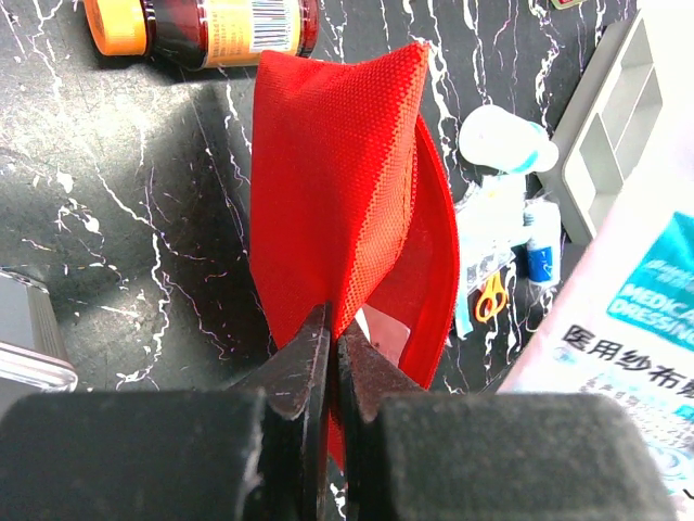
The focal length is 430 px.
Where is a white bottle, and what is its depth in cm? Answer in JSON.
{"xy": [500, 140], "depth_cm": 32.2}
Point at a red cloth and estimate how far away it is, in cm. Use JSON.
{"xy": [352, 217], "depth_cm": 10.7}
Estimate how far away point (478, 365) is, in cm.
41.7
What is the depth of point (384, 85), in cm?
9.7
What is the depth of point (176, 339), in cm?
23.1
